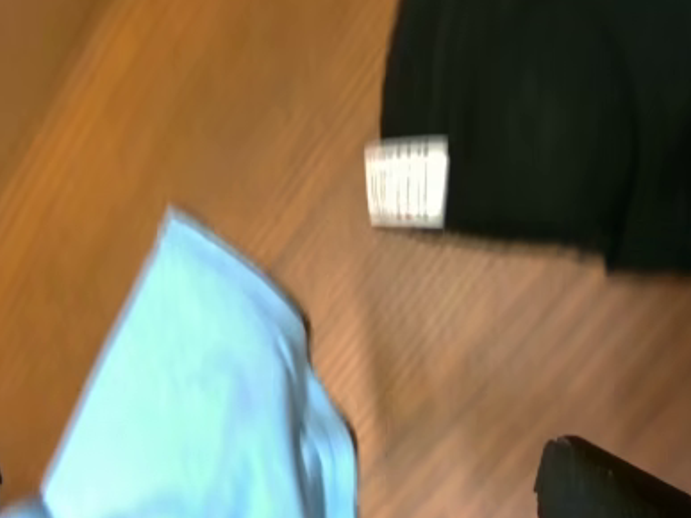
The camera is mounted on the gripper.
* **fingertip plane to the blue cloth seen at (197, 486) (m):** 0.12
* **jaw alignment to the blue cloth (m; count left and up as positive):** (+0.03, -0.13)
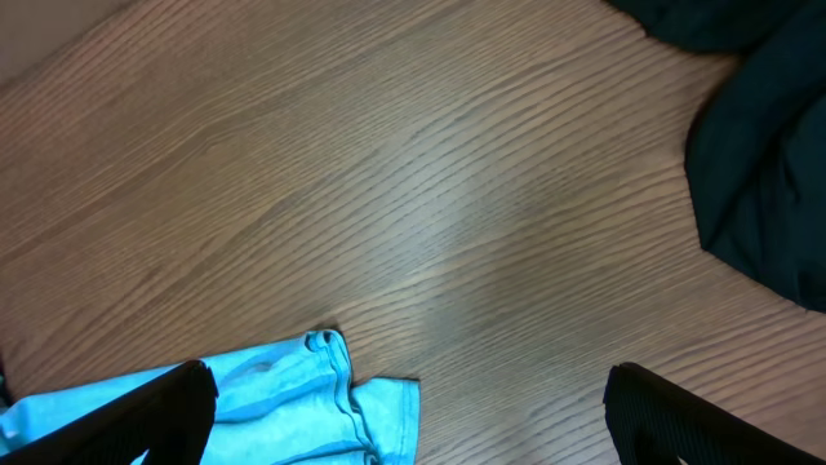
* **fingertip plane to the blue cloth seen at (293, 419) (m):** 0.22
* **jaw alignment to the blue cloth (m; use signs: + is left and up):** (+0.12, -0.27)
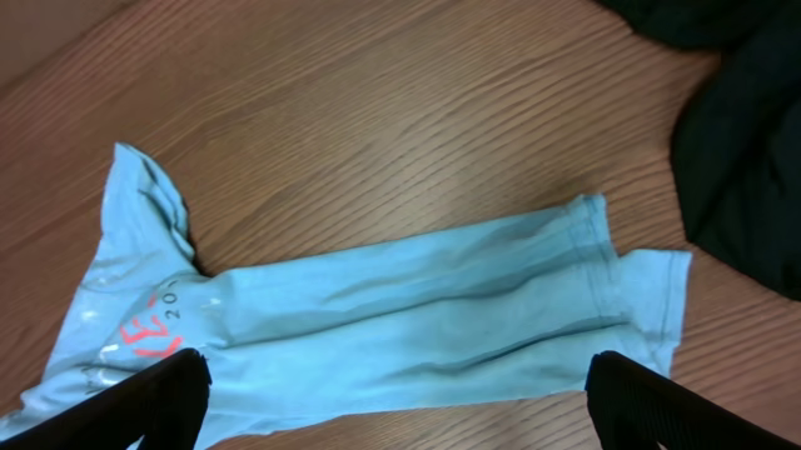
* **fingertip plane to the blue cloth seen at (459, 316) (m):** 0.25
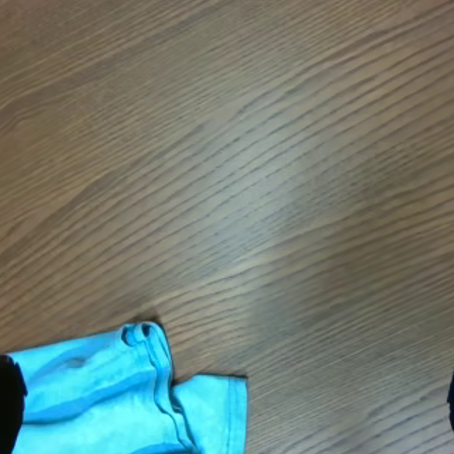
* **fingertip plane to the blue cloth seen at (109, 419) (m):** 0.22
